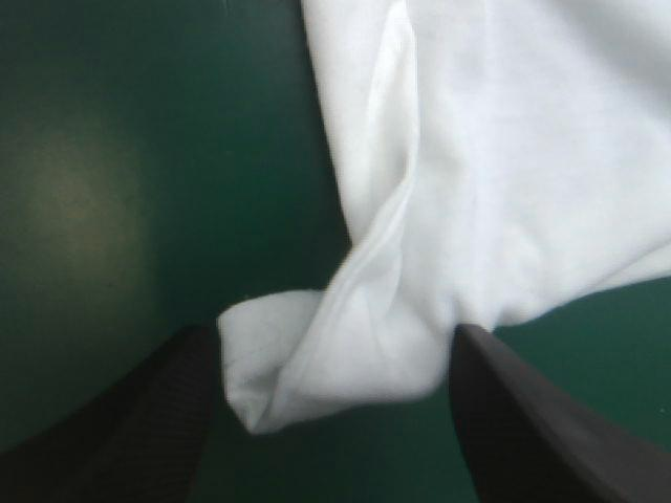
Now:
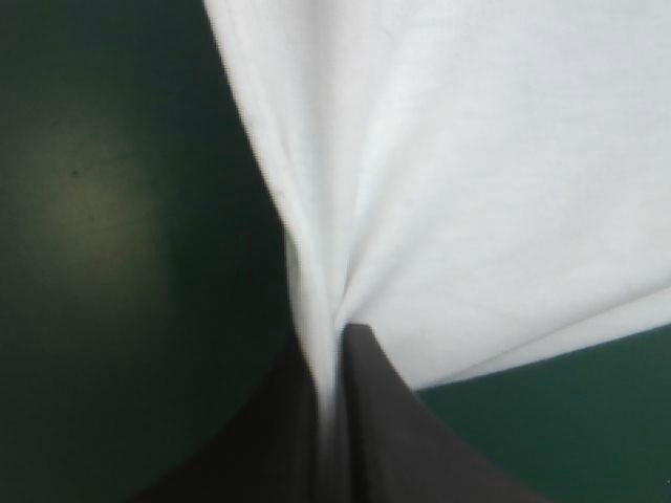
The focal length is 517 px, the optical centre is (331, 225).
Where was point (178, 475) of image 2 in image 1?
on the gripper
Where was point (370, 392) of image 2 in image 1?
on the gripper
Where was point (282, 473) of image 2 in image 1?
on the gripper
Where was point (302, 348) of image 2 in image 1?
on the gripper
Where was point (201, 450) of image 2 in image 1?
on the gripper
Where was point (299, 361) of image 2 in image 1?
on the gripper
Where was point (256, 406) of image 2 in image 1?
on the gripper
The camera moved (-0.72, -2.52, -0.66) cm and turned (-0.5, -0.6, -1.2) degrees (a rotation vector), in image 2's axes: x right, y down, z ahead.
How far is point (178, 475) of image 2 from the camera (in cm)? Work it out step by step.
Same point in image 1: it moves with the camera, so can't triangulate
Depth ≈ 6.4 cm
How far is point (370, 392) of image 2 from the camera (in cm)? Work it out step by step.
Same point in image 1: it moves with the camera, so can't triangulate
Depth ≈ 8.6 cm
